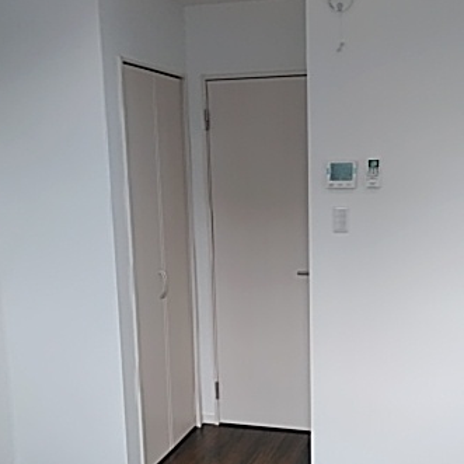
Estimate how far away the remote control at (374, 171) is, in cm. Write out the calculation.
Edges: (373, 158), (373, 188)
Real size across the view ≈ 13.3 cm
Apparent size = 188 - 158 = 30 px
Focal length ≈ 700 px
Depth = focal length × real size / apparent size = 700 × 13.3 / 30 = 310.3 cm
